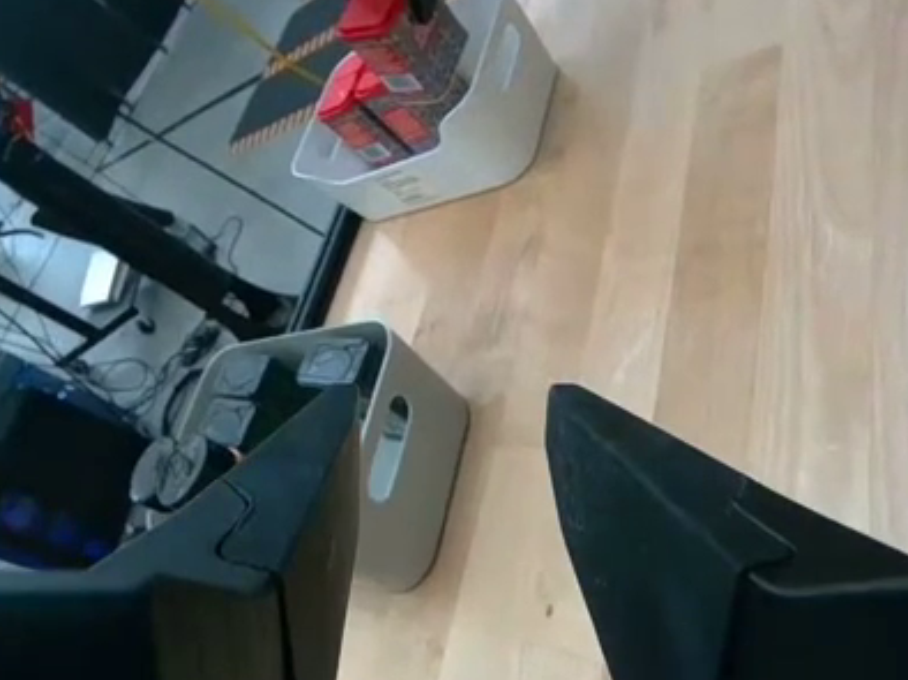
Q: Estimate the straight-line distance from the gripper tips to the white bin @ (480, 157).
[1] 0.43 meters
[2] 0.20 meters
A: 1
